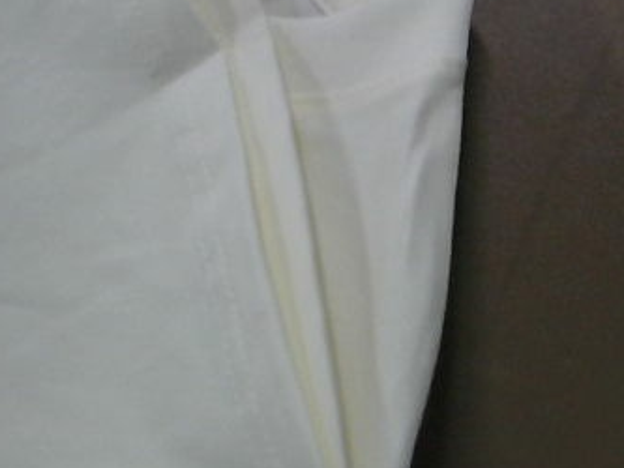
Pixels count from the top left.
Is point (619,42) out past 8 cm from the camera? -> Yes.
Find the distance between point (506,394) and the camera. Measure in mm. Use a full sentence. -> In this image, the depth of point (506,394) is roughly 209 mm.
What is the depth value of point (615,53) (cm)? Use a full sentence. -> The range from the camera to point (615,53) is 19.9 cm.
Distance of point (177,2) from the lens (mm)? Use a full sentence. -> The distance from the camera to point (177,2) is 214 mm.
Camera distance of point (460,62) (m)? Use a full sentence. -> Seen from the camera, point (460,62) lies at a depth of 0.202 m.
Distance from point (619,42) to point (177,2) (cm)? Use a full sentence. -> The straight-line distance between point (177,2) and point (619,42) is 10.7 cm.
